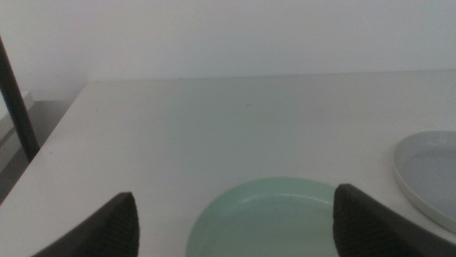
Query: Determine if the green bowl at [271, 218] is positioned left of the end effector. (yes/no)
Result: no
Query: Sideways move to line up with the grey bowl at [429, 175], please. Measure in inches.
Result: 8.8 in to the right
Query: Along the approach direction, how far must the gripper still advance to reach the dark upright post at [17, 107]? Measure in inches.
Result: 11.7 in
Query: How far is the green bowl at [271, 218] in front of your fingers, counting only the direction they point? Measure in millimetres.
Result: 160 mm
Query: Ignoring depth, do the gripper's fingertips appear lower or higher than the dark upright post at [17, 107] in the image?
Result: lower
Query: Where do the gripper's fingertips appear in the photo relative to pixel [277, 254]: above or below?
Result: above
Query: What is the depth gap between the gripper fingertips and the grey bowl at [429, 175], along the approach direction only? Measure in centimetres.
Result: 22.3 cm
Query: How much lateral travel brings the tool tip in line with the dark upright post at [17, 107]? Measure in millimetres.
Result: 272 mm to the left
